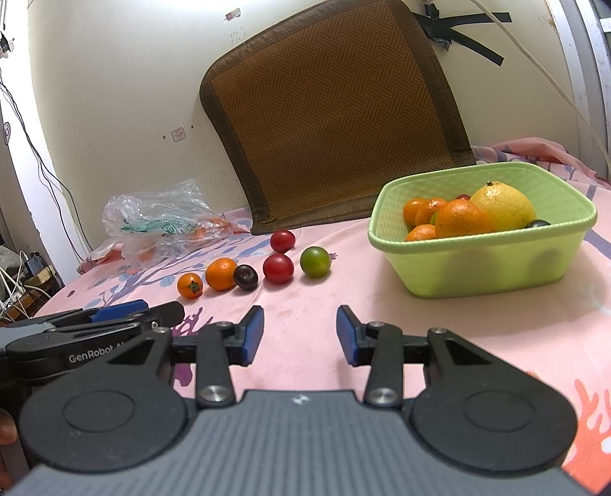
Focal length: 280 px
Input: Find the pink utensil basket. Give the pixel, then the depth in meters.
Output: not in this picture
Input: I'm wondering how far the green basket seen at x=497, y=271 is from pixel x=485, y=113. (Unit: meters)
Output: approx. 0.350 m
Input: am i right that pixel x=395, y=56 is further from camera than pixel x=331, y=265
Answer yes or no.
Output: yes
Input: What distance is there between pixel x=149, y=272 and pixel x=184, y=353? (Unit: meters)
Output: approx. 0.431 m
